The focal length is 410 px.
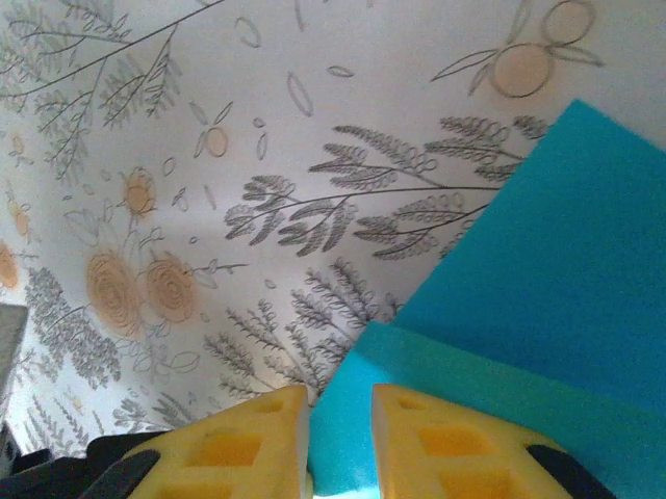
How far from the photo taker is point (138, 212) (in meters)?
0.16

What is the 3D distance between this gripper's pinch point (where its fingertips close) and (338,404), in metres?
0.03

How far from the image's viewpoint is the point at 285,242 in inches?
4.94

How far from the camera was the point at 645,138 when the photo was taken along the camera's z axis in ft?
0.25

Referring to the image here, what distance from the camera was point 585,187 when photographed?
0.08 metres

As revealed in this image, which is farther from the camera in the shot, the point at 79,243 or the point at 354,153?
the point at 79,243

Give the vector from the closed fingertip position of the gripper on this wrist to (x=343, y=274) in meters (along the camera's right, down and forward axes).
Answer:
(0.001, -0.028, 0.024)

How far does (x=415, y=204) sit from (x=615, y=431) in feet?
0.20

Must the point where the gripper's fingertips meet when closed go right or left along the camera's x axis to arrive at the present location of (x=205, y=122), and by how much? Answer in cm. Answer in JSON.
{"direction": "left", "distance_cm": 4.3}

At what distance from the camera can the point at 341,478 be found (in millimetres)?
125

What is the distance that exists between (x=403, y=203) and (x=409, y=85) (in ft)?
0.09

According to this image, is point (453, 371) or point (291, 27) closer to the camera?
point (453, 371)

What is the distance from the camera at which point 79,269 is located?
7.57 inches

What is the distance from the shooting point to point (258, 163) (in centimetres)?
12.4

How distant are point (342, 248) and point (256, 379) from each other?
65mm

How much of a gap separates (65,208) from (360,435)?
0.17 metres

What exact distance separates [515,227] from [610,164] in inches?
0.81

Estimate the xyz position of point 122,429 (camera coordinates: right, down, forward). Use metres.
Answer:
(-0.111, 0.094, 0.208)

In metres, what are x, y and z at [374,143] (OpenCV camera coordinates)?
(0.010, -0.027, 0.104)

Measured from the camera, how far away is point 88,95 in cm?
15.8

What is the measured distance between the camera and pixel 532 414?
0.07 metres

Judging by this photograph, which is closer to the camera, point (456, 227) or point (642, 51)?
point (642, 51)

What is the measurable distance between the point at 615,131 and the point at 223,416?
0.09 metres

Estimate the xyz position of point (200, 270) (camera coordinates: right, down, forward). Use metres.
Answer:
(-0.050, 0.008, 0.148)

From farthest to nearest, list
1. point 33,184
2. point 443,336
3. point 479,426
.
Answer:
point 33,184
point 443,336
point 479,426

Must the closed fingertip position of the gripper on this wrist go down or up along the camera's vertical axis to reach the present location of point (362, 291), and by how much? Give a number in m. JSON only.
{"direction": "up", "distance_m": 0.024}

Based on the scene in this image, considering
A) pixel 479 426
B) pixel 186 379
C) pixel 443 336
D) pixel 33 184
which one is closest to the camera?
pixel 479 426
